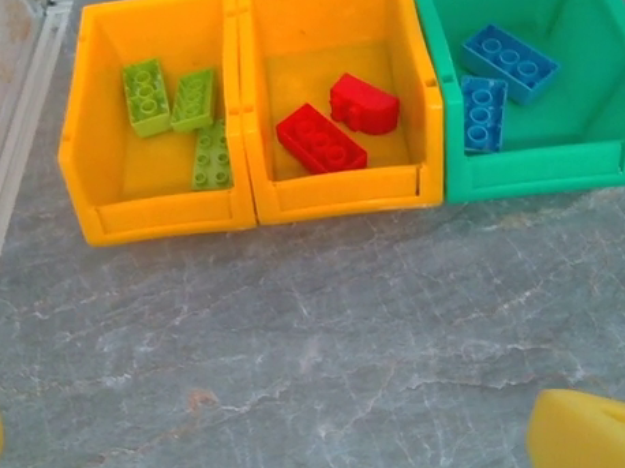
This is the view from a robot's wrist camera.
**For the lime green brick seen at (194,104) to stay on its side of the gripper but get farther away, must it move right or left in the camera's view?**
left

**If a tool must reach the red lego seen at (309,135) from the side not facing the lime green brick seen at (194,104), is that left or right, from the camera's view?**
right

